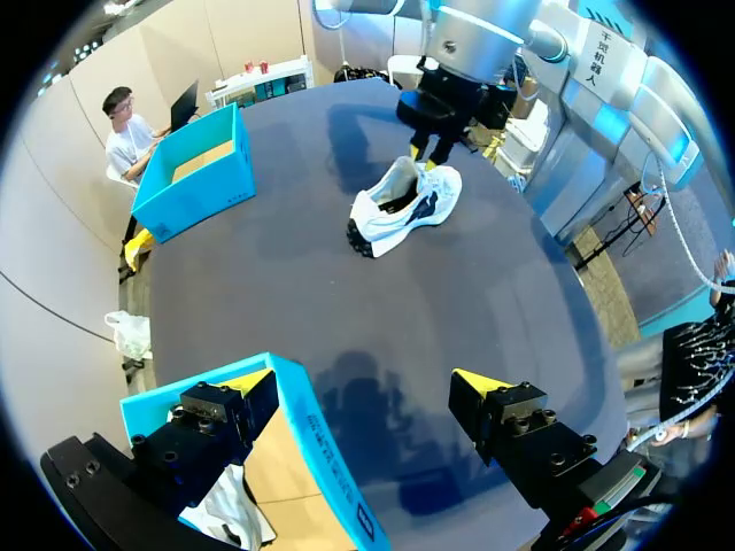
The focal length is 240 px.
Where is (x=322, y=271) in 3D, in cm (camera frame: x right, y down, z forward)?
(-7.8, -1.7, 43.4)

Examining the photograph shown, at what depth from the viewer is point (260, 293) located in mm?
416

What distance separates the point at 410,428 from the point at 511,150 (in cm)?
189.5

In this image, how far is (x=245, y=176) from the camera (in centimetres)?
45.8

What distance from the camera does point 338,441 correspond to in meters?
0.313

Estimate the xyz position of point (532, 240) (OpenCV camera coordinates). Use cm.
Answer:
(39.4, -9.6, 47.0)

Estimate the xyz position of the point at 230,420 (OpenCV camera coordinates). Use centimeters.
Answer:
(-4.4, 4.6, 6.1)

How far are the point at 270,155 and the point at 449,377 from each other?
27.35 inches

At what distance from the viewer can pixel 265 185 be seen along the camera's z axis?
0.534 meters

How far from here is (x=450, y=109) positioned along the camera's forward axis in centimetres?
22.7

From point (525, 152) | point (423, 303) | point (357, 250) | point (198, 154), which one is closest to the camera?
point (423, 303)

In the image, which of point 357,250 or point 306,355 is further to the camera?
point 357,250

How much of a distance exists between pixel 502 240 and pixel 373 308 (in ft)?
1.057

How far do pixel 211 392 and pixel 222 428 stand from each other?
0.018 metres

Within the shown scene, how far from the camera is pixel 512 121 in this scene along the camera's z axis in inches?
50.56

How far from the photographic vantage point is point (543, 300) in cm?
40.8

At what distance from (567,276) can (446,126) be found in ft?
1.528

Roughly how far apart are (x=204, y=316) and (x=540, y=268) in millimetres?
710

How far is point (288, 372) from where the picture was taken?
0.905 feet

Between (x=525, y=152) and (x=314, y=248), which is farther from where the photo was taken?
(x=525, y=152)

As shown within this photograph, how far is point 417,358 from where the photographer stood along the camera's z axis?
0.370 meters

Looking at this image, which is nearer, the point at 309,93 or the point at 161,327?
the point at 161,327

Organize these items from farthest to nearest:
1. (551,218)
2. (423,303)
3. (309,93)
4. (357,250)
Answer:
1. (309,93)
2. (551,218)
3. (357,250)
4. (423,303)
